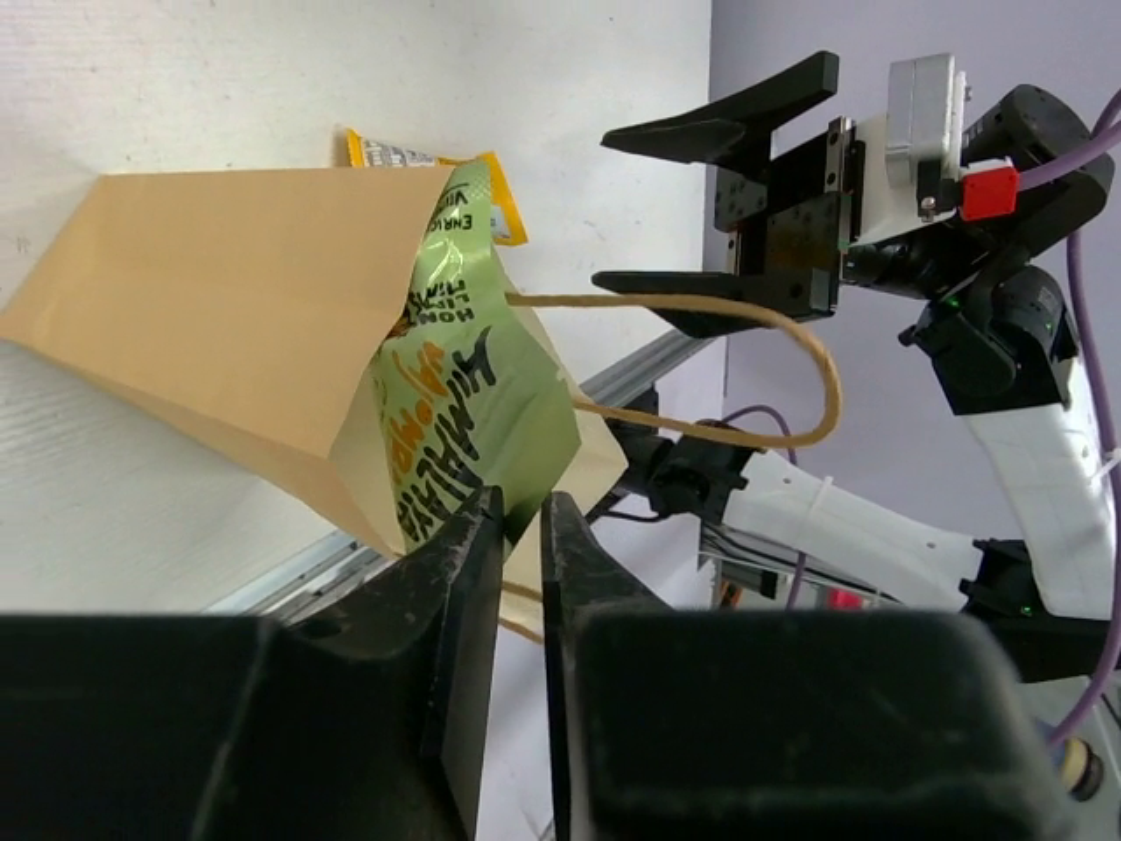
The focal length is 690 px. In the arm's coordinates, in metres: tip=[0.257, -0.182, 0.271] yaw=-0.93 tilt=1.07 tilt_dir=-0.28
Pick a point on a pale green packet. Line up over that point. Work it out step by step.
Pale green packet: pixel (465, 412)
Going straight down, the gripper lands at: (510, 500)
Offset right in the image ~ 0.009 m, after correcting for the viewing angle (in raw pixels, the point is left of the landing spot)
Offset up in the image ~ 0.014 m
Image right, in the arm's axes = (cos(yaw), sin(yaw)) = (cos(-0.93), sin(-0.93)) = (0.598, -0.802)
Image up, in the arm's axes = (-sin(yaw), cos(yaw)) = (0.802, 0.598)
Move = offset right * image right + offset up * image up = 0.009 * (0.598, -0.802) + 0.014 * (0.802, 0.598) = (0.017, 0.001) m
Target = tip + move = (0.257, -0.182) + (0.017, 0.001) = (0.274, -0.181) m
Length of the move = sqrt(0.017**2 + 0.001**2) = 0.017 m
Lined up already (within 0.02 m)? 0.017 < 0.02, so yes
